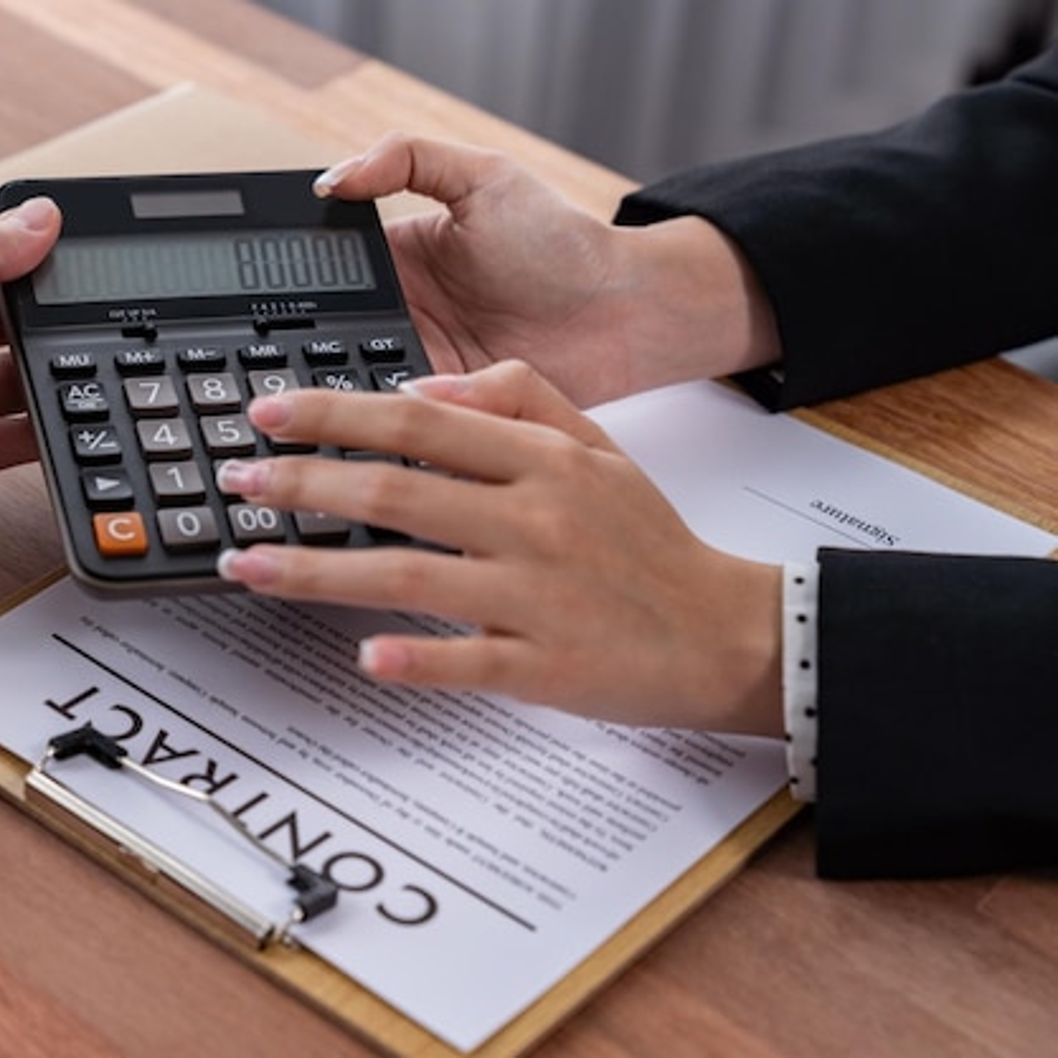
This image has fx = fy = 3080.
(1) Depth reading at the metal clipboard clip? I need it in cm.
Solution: 104.4 cm.
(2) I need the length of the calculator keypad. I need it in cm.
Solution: 14.2 cm.
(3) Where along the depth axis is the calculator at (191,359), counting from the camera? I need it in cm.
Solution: 116.4 cm.
